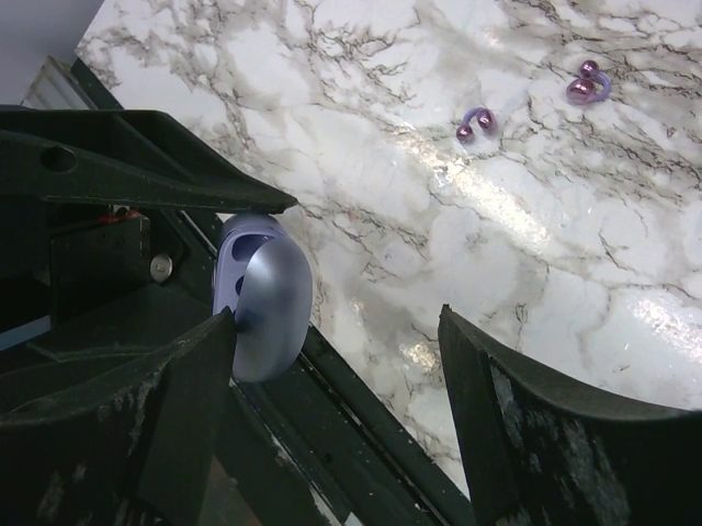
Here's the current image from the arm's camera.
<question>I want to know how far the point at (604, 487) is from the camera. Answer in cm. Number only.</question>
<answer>5.7</answer>
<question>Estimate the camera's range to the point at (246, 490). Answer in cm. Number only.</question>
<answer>37.6</answer>
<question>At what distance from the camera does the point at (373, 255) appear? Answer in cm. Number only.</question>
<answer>35.4</answer>
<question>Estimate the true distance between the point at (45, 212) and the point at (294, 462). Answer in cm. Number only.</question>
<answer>28.0</answer>
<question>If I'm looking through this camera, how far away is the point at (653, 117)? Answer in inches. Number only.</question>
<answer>11.1</answer>
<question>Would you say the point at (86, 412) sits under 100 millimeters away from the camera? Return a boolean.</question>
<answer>True</answer>
